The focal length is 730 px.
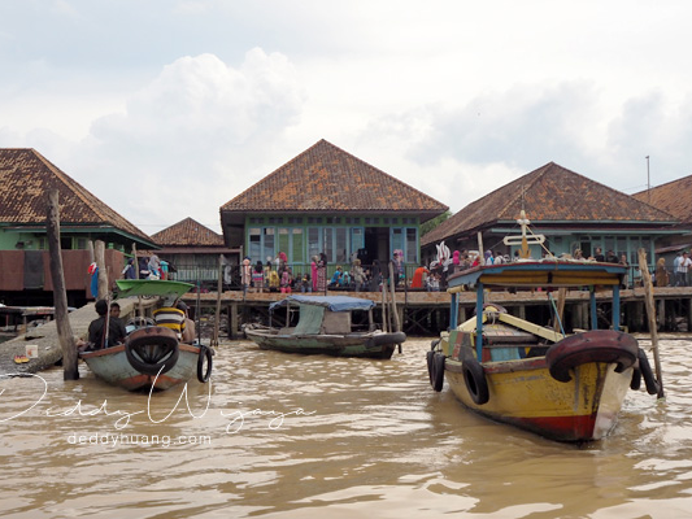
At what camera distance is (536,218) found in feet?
88.2

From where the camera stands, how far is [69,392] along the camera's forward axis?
11.3 meters

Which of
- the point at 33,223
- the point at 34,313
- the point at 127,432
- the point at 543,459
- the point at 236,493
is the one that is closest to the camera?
the point at 236,493

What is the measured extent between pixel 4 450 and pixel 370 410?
177 inches

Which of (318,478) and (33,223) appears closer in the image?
(318,478)

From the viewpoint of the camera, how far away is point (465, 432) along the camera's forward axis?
8.33m

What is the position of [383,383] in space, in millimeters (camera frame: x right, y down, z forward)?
(664, 2182, 12838)

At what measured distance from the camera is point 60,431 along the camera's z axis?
27.0 ft

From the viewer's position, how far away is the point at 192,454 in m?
7.13

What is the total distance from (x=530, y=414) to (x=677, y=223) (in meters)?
22.9

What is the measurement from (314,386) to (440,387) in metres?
2.41

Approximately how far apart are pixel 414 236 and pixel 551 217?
208 inches

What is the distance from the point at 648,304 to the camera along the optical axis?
1078cm

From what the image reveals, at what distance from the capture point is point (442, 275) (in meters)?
24.3

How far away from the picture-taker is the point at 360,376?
13.8 m

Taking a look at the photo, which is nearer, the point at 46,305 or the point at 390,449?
the point at 390,449

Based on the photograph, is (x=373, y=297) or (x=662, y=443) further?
(x=373, y=297)

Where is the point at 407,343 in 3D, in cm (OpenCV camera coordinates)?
(184, 253, 2199)

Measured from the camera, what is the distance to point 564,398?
7445 millimetres

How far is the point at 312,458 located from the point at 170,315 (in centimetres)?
655

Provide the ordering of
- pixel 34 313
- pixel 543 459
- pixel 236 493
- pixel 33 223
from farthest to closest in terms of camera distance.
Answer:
pixel 33 223 → pixel 34 313 → pixel 543 459 → pixel 236 493

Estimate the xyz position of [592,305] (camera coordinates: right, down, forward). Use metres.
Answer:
(3.49, 0.65, 10.23)

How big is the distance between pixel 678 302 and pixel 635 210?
12.9 feet
